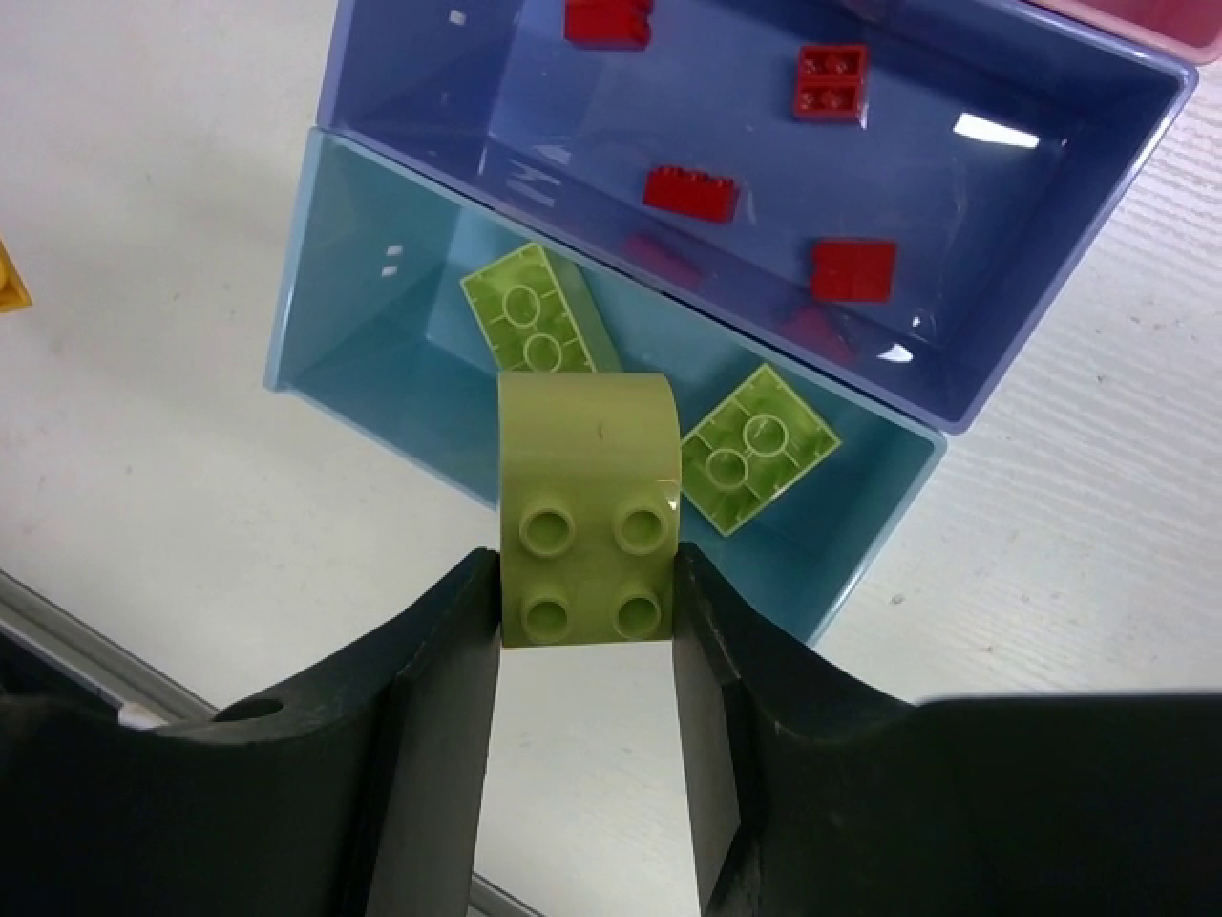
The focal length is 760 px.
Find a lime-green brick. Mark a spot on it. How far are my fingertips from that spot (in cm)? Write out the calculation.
Where the fingertips would meet: pixel (588, 561), depth ≈ 14.9 cm
Lime-green brick: pixel (760, 438), depth ≈ 22.3 cm
Ahead = object depth - fingertip depth = 22.3 - 14.9 = 7.4 cm
Right of the fingertips ≈ 4.8 cm
Down from the fingertips ≈ -2.7 cm
Total distance = √(ahead² + right² + down²) = √(7.4² + 4.8² + (-2.7)²) = 9.2 cm
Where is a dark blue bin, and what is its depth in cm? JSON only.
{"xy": [1016, 119], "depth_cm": 19.1}
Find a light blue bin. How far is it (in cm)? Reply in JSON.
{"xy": [375, 342], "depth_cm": 24.7}
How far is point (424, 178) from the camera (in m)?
0.181
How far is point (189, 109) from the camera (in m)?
0.281
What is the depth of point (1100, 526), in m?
0.221
